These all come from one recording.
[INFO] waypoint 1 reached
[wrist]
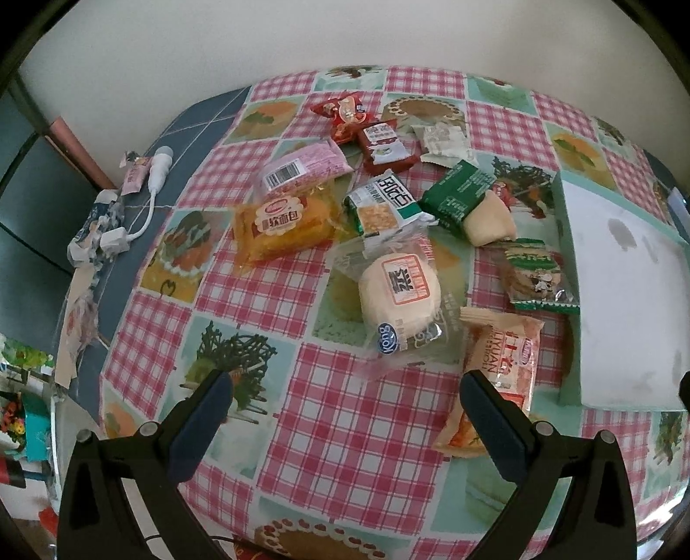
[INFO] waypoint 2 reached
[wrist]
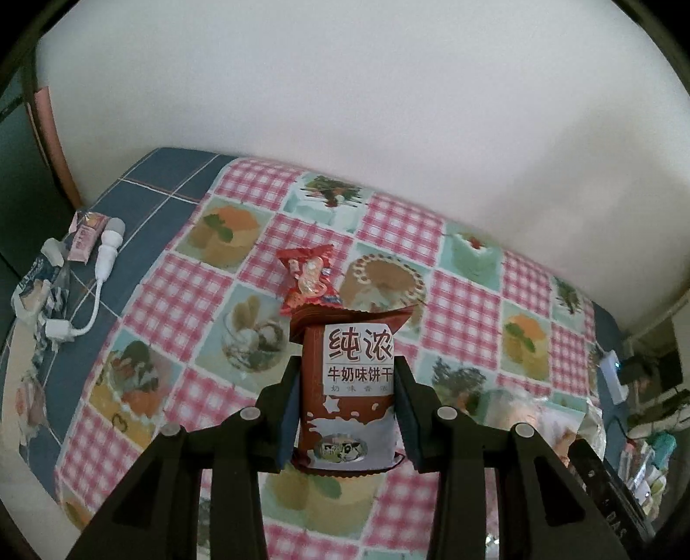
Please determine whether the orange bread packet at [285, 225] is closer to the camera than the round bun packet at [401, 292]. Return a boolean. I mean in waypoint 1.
false
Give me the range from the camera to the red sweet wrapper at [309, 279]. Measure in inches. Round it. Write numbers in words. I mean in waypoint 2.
twelve inches
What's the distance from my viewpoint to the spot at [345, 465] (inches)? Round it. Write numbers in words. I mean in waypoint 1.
six inches
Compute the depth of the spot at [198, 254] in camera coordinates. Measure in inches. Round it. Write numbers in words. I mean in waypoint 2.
thirteen inches
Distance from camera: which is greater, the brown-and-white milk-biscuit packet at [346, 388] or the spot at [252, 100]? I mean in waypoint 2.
the spot at [252, 100]
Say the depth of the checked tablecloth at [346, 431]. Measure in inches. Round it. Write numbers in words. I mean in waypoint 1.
six inches
